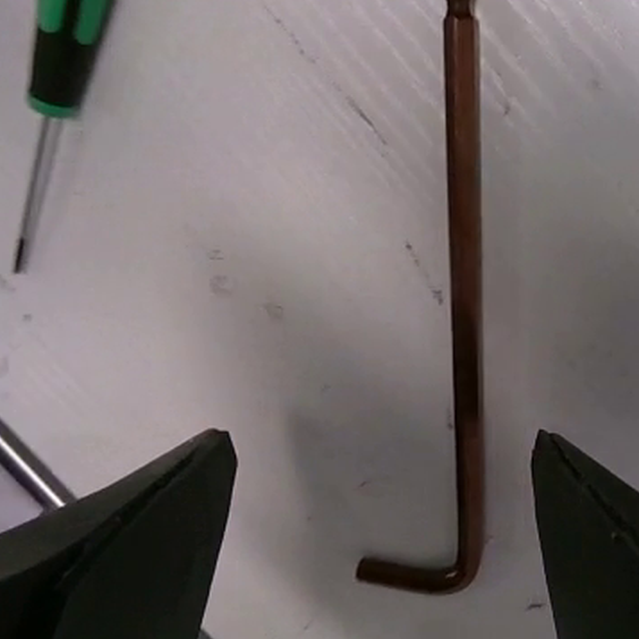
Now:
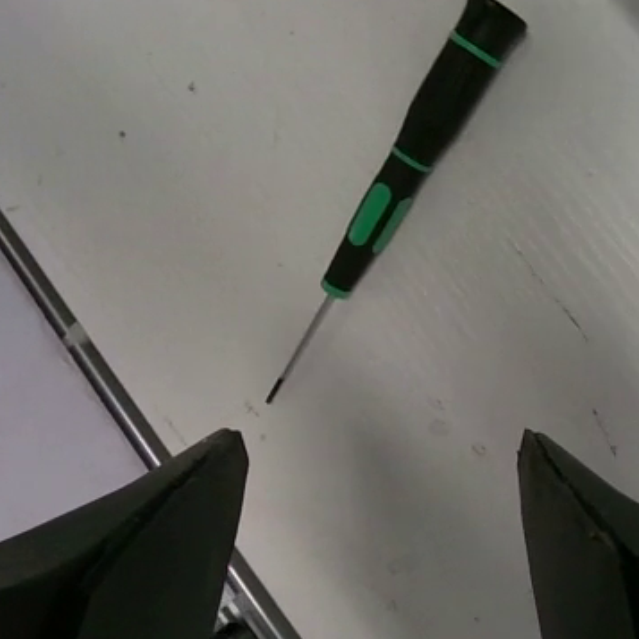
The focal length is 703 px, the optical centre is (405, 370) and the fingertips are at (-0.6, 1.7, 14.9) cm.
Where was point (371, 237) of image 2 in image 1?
[67, 17]
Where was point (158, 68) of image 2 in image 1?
out of view
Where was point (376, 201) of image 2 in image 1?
out of view
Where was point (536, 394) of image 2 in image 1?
[332, 229]
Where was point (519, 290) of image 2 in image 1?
[287, 80]
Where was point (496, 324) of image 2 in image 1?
[267, 134]
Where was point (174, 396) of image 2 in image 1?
out of view
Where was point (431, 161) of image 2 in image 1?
out of view
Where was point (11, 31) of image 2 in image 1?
out of view
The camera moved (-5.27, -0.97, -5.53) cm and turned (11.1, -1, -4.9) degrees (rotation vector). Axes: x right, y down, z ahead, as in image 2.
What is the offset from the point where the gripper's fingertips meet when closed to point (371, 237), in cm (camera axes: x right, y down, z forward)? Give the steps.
Match in image 1: (67, 17)
Lens distortion: small
Corrected for the turn = (67, 17) rotated by (-11.1, 1, 4.9) degrees = (130, 152)
Parallax in x = 130 - 371 = -241 px
Pixels from centre = 130 - 405 = -275 px
Depth = (focal length · move right - pixels from centre · move ahead) / parallax = (703 · (-5.27) - (-275) · (-5.53)) / (-241) = (-3704.81 - 1520.75) / (-241) = -5225.56 / (-241) = 21.7 cm
Right of the camera = (x - centre x) · depth / focal length = (371 - 405) · 21.7 / 703 = -1.0 cm
Down from the camera = (y - centre y) · depth / focal length = (237 - 370) · 21.7 / 703 = -4.1 cm
Offset = (right, down, depth) - fingertips = (-1.0, -4.1, 21.7) - (-0.6, 1.7, 14.9) = (-0.4, -5.8, 6.8) cm
Would closing now pinch that exact spot? no
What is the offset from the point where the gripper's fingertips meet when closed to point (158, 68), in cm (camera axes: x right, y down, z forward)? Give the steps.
Match in image 1: out of view, so can't triangulate
Depth by eye ≈ 24.2 cm
Right of the camera = (x - centre x) · depth / focal length = (158 - 405) · 24.2 / 703 = -8.5 cm
Down from the camera = (y - centre y) · depth / focal length = (68 - 370) · 24.2 / 703 = -10.4 cm
Offset = (right, down, depth) - fingertips = (-8.5, -10.4, 24.2) - (-0.6, 1.7, 14.9) = (-7.9, -12.1, 9.3) cm
Would closing now pinch that exact spot? no
